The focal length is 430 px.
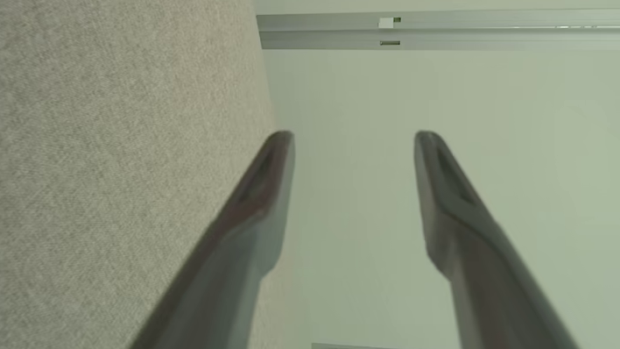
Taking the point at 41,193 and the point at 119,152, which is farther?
the point at 119,152

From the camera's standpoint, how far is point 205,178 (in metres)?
0.270

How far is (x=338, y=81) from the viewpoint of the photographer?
79.5cm

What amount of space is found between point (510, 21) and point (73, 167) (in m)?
0.683

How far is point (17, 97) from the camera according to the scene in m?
0.141

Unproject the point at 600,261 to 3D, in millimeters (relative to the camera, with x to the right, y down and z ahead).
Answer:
(664, 202, 954)

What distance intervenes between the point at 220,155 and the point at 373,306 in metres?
1.035

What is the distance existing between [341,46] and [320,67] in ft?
0.195

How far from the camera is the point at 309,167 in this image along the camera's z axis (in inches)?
36.90

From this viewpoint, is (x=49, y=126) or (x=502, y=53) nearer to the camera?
(x=49, y=126)

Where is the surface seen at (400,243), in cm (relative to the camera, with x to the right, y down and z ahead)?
(21.9, 16.4, 104.4)

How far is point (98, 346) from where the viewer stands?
194 millimetres

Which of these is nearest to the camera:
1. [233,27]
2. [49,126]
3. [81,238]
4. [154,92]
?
[49,126]

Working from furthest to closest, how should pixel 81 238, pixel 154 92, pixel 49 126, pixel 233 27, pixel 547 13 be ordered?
pixel 547 13 → pixel 233 27 → pixel 154 92 → pixel 81 238 → pixel 49 126

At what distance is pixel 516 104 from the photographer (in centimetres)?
75.2

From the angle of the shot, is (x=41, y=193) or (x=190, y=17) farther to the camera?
(x=190, y=17)

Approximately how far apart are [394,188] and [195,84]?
735mm

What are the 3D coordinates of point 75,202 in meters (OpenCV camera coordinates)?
(-0.090, 0.010, 0.171)

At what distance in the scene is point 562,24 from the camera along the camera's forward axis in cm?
63.9

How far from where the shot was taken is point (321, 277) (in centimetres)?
118.4

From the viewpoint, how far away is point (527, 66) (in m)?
0.701

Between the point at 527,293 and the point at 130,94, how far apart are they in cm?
17.8

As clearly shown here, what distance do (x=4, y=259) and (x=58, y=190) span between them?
0.028m
